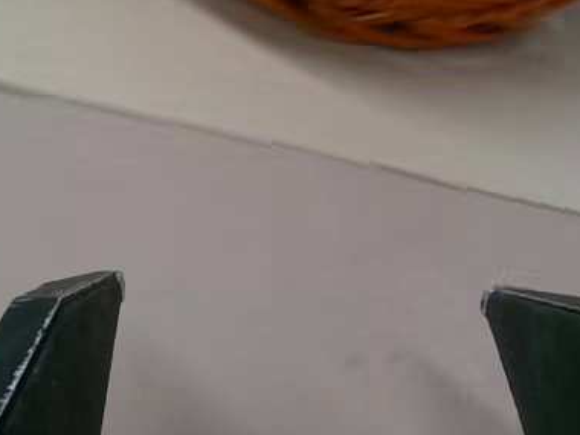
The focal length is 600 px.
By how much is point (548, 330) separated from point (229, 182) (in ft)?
0.379

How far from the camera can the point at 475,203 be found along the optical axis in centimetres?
19.2

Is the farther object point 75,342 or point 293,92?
point 293,92

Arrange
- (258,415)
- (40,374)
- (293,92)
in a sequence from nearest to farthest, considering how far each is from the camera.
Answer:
(40,374)
(258,415)
(293,92)

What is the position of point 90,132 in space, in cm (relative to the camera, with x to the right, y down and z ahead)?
(-6.2, -2.7, 18.8)

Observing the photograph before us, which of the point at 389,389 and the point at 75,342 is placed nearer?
the point at 75,342

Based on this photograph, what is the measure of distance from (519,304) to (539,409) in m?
0.016

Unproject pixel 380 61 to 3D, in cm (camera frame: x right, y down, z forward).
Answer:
(3.6, -6.1, 24.5)

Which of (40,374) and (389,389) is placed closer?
(40,374)

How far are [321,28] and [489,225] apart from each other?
4.07 inches

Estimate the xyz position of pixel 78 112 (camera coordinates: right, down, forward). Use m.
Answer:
(-0.068, -0.034, 0.194)

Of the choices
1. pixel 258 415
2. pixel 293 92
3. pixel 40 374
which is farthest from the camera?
pixel 293 92

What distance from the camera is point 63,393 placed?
68mm

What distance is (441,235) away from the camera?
0.587ft

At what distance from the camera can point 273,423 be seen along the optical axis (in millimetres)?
124

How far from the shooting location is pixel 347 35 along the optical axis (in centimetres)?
23.9

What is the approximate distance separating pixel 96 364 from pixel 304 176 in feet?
0.380

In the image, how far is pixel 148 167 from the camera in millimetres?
181

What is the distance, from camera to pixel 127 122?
0.637 feet

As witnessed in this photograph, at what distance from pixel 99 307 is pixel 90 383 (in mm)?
12

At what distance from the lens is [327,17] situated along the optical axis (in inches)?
9.11

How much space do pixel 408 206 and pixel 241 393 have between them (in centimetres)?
8.5

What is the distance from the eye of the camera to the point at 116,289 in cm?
9.7
